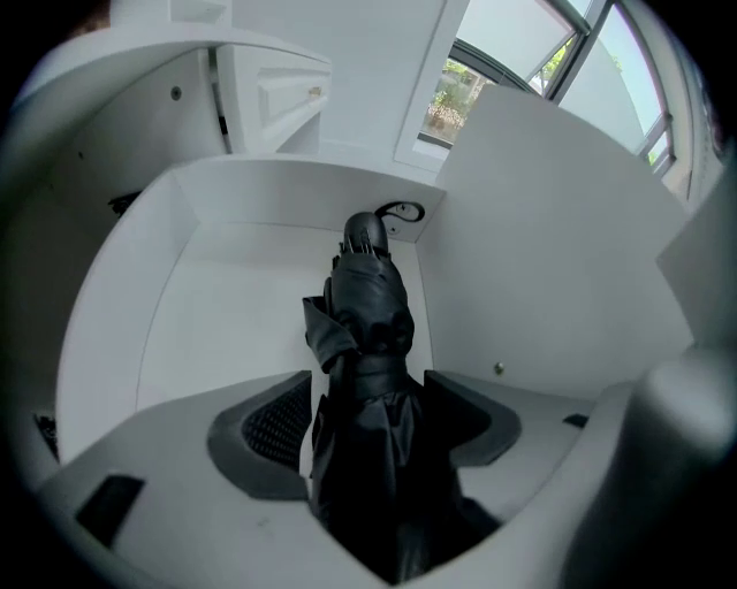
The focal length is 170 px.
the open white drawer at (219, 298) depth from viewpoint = 142 mm
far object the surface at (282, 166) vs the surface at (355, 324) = The surface at (282, 166)
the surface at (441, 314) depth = 167 mm
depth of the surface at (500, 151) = 89 mm
